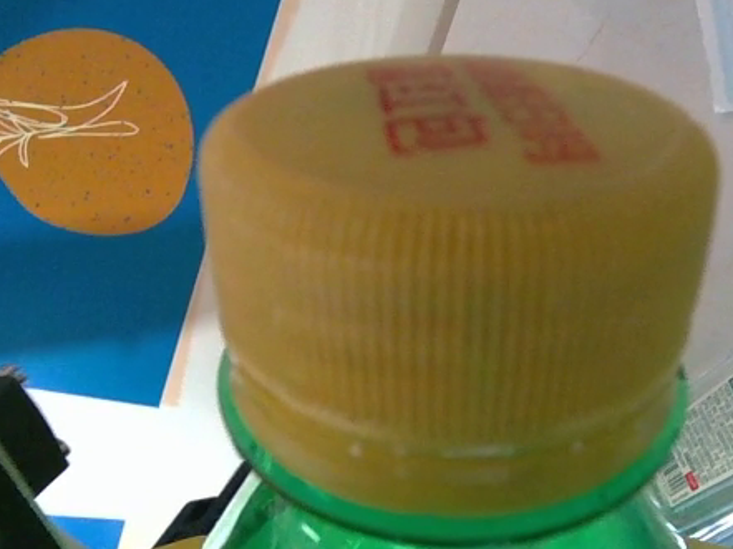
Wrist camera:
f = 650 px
Give me the width of the yellow ribbed cap, please. Use inches. About 1.9 inches
How far does the yellow ribbed cap lie from the point of view of this shot (inches)? About 2.1 inches
